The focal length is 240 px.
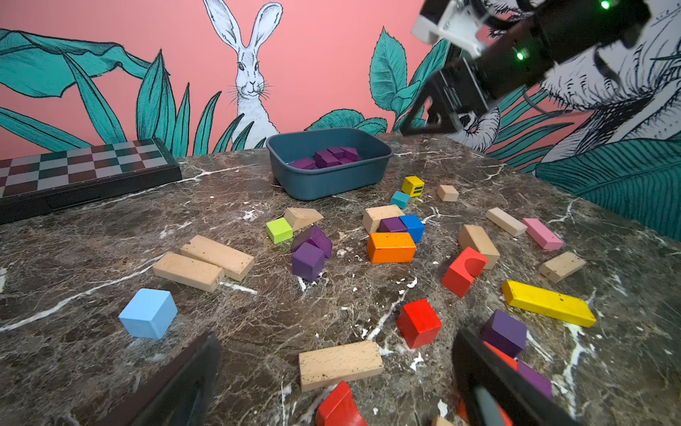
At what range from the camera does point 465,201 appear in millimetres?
485

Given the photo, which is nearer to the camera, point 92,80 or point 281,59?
point 92,80

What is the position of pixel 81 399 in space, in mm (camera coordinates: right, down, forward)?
(-197, 140, 185)

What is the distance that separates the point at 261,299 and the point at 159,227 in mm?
193

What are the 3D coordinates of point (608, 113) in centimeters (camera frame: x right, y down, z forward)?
(62.3, -19.7, 54.0)

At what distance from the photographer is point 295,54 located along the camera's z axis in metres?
0.562

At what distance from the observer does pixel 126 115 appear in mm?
463

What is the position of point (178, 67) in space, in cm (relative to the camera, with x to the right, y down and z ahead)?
(-30.7, -25.5, 46.8)

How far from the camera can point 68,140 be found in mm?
439

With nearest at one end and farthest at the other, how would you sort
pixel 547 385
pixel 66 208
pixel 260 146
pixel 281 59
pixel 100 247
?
1. pixel 547 385
2. pixel 100 247
3. pixel 66 208
4. pixel 281 59
5. pixel 260 146

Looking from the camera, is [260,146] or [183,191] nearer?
[183,191]

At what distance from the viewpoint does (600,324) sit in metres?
0.290

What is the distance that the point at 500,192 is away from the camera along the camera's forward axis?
0.535 metres

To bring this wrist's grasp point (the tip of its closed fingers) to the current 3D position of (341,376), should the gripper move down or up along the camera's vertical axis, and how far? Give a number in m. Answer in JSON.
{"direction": "down", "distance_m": 0.086}

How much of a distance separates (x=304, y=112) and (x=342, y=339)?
1.790 ft

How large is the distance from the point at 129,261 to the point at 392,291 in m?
0.323

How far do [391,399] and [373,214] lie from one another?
8.81 inches

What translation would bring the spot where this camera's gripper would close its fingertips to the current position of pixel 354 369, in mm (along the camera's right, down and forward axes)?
(18, 84, 115)

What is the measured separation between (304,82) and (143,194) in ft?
1.380

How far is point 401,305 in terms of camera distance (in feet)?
0.926

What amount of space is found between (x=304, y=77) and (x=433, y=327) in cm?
57.7

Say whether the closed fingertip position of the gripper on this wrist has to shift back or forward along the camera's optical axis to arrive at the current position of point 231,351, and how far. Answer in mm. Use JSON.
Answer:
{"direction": "forward", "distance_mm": 128}

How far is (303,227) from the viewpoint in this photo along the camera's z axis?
37.3cm

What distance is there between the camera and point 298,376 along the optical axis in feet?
0.699

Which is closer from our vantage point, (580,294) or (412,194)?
(580,294)

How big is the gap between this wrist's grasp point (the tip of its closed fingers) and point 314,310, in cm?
18.1

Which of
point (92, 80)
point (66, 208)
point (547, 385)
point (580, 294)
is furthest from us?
point (92, 80)
